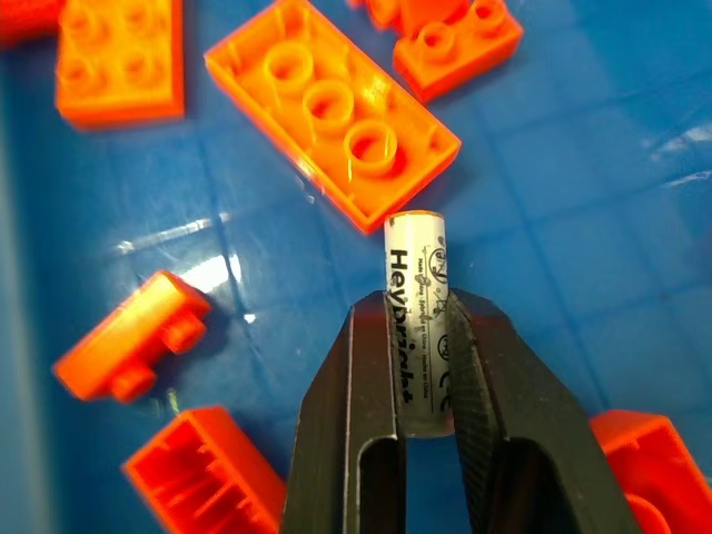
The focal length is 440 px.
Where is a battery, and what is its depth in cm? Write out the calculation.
Location: (418, 299)
Edge pixels: (415, 211), (422, 436)
Size in pixels = sqrt((422 - 415)^2 + (436 - 211)^2) = 225 px
Actual size: about 4.8 cm
Distance = focal length * actual size / size in pixels = 440 * 4.8 / 225 = 9.4 cm
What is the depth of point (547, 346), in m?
0.11
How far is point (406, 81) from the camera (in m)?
0.12
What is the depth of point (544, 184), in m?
0.12
